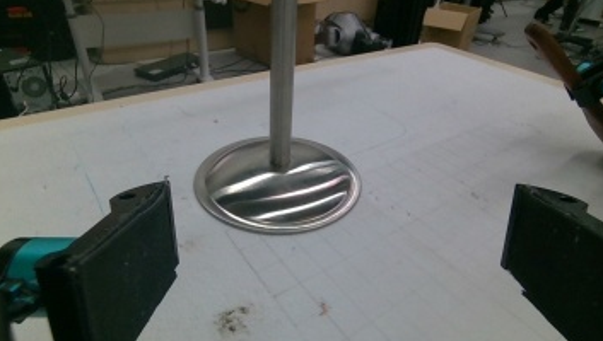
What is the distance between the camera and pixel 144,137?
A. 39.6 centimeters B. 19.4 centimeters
A.
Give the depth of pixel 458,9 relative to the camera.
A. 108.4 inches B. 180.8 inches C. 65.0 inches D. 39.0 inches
A.
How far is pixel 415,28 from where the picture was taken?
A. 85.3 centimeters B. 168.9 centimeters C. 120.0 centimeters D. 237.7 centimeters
B.
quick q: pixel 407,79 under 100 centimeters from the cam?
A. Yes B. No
A.
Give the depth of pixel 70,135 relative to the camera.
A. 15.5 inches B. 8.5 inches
A.
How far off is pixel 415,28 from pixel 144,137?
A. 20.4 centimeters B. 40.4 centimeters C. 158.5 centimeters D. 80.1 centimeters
C.
